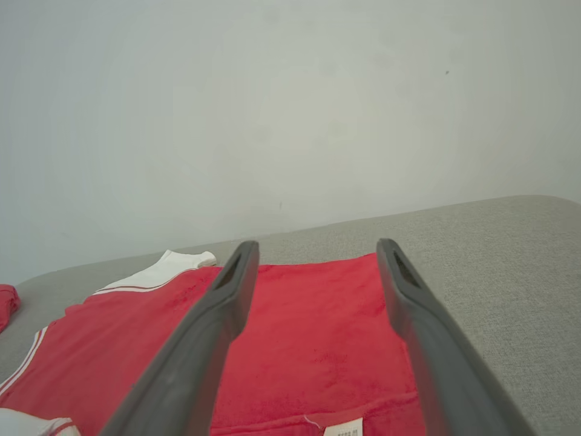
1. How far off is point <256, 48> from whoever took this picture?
I'd estimate 23.5in.
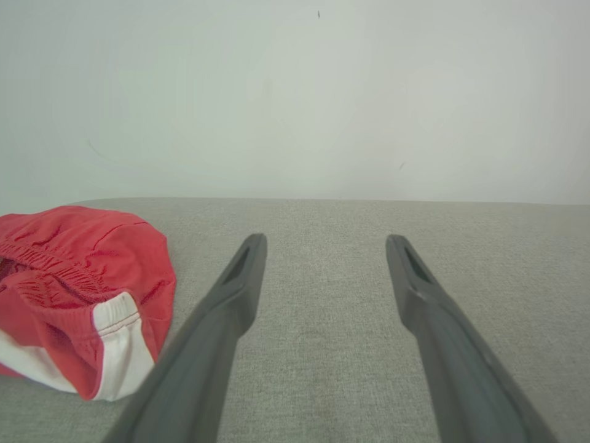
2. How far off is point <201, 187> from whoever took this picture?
I'd estimate 23.9in.
